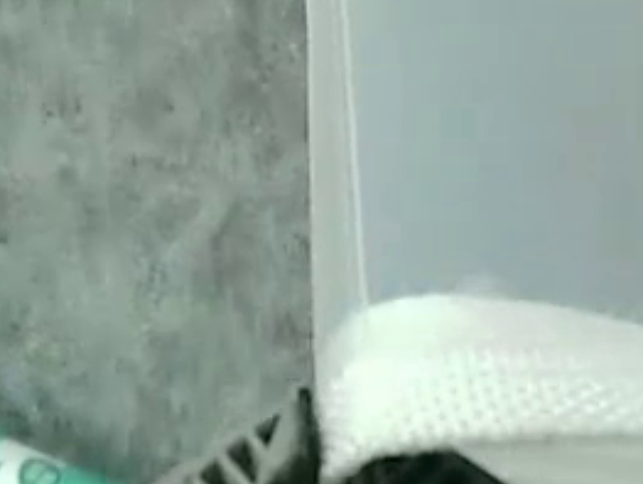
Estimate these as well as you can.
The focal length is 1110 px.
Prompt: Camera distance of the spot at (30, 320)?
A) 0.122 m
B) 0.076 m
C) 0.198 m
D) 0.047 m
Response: C)

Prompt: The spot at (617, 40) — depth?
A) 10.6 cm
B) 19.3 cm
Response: B)

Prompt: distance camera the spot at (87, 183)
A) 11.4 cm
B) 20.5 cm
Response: B)

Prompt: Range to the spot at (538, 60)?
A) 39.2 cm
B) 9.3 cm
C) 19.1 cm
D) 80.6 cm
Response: C)

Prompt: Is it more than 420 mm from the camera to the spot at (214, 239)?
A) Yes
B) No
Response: B)

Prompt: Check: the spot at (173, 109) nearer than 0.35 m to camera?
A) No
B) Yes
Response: B)

